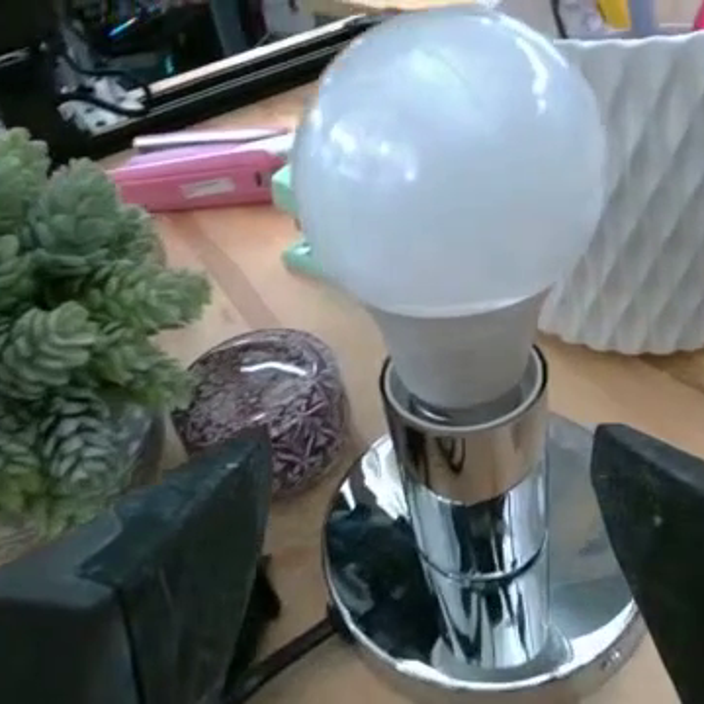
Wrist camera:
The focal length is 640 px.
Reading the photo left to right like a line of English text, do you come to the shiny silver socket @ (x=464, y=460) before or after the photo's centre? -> after
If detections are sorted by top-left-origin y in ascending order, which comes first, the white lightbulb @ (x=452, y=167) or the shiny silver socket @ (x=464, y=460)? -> the white lightbulb
